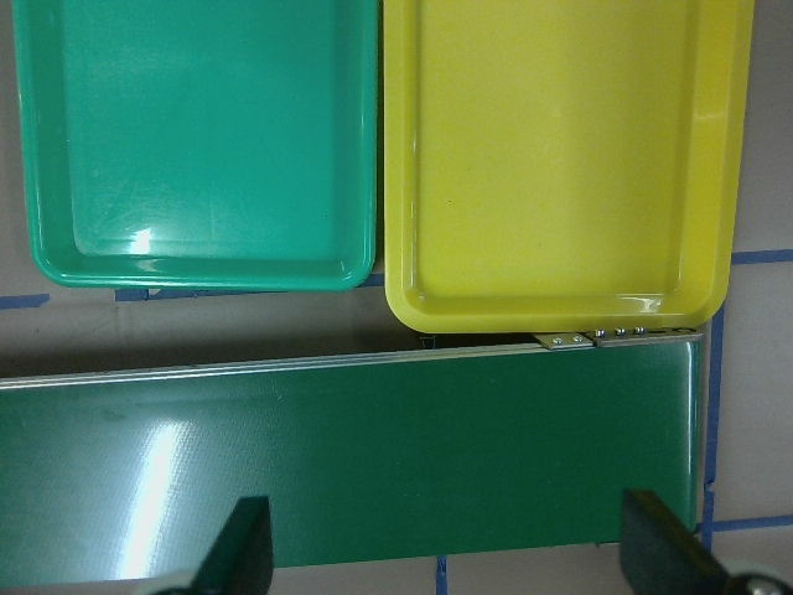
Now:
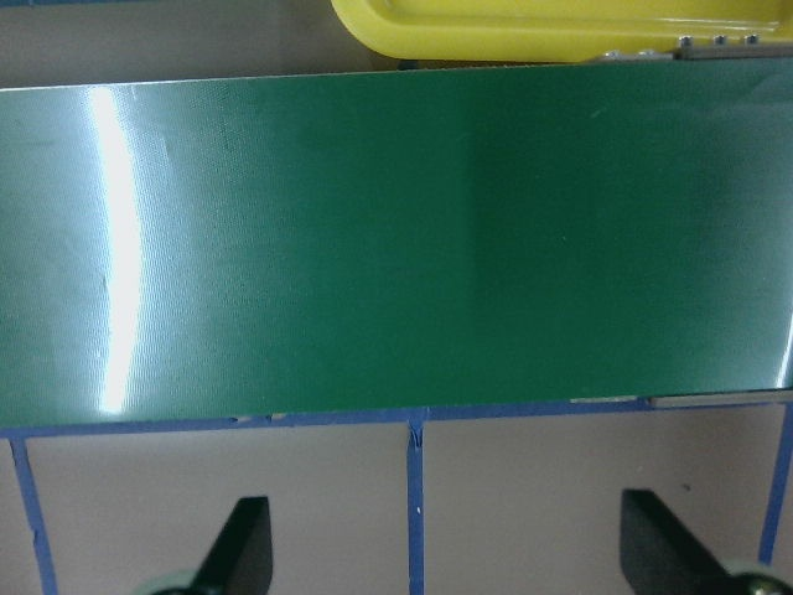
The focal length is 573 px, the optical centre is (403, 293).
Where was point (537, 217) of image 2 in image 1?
[518, 438]
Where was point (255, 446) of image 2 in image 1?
[328, 575]
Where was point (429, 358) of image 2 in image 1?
[454, 525]
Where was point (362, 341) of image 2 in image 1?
[412, 515]
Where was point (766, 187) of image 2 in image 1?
[655, 416]
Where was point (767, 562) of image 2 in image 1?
out of view
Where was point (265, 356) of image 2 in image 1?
[351, 527]
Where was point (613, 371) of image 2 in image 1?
[571, 529]
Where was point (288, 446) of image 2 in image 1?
[351, 575]
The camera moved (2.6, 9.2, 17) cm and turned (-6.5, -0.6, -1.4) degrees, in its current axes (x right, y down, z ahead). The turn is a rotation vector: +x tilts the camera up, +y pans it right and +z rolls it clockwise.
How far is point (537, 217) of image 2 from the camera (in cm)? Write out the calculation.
Same point in image 1: (518, 438)
Lens distortion: small
With the camera's turn undone = (518, 438) rotated by (6.5, 0.6, 1.4) degrees = (519, 373)
Parallax in y = 373 - 217 = 156 px
Pixels from centre = 373 - 293 = 80 px
Depth = (focal length × move down - pixels from centre × move ahead) / parallax = (573 × 9.2 - 80 × 17) / 156 = (5271.6 - 1360) / 156 = 3911.6 / 156 = 25.1 cm
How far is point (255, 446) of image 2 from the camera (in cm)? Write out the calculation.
Same point in image 1: (328, 575)
Lens distortion: small
With the camera's turn undone = (328, 575) rotated by (6.5, 0.6, 1.4) degrees = (332, 496)
Parallax in x = 332 - 255 = 77 px
Pixels from centre = 332 - 403 = -71 px
Depth = (focal length × move right - pixels from centre × move ahead) / parallax = (573 × 2.6 - (-71) × 17) / 77 = (1489.8 - (-1207)) / 77 = 2696.8 / 77 = 35.0 cm
